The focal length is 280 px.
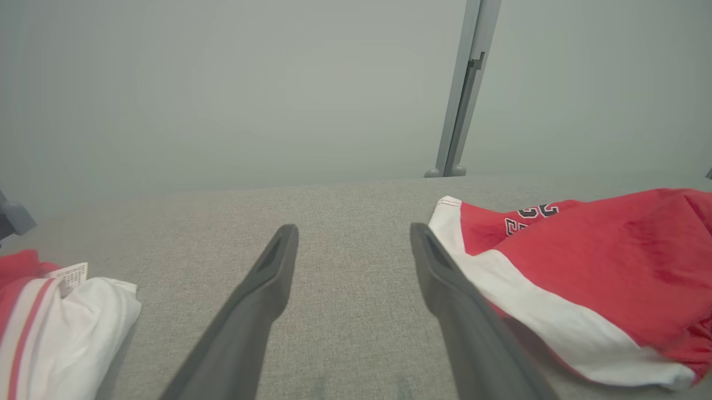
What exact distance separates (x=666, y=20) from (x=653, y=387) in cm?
85.5

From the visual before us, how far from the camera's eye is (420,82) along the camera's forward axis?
1.969ft

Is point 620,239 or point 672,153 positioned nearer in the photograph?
point 620,239

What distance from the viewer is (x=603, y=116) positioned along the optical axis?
0.705 metres

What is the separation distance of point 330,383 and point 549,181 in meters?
0.407

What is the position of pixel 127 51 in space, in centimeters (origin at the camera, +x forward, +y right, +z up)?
(47.9, -39.0, 25.4)

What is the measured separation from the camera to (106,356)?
0.158 m

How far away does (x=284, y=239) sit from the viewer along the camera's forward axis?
0.304ft

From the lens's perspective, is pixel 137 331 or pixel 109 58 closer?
pixel 137 331

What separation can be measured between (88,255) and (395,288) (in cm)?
28.5

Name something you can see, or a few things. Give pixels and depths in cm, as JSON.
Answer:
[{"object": "garment", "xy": [595, 280], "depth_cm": 17.7}]

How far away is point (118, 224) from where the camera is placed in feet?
0.997

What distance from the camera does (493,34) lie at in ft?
1.903

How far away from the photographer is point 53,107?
495 millimetres

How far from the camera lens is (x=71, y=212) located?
331 millimetres

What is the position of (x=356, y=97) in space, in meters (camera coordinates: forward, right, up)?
(0.592, 0.001, 0.210)

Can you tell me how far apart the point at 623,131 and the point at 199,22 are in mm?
1029

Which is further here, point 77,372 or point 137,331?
point 137,331
